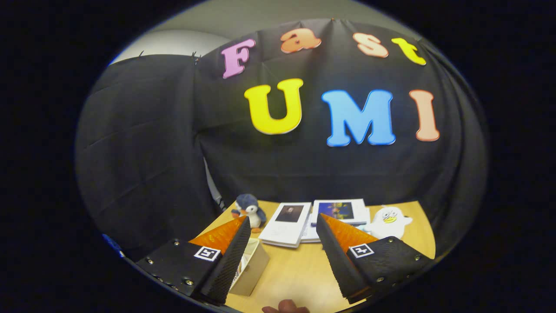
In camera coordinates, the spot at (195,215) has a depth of 95.7 cm.
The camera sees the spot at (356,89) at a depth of 55.0 cm.
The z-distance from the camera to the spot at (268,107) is 75.6 cm.
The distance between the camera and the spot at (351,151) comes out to 65.8 cm.
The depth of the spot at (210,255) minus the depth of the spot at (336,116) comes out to -57.2 cm.
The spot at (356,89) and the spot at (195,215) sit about 149.0 cm from each other.
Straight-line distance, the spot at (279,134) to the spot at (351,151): 39.8 cm.
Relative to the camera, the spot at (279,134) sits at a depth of 77.7 cm.
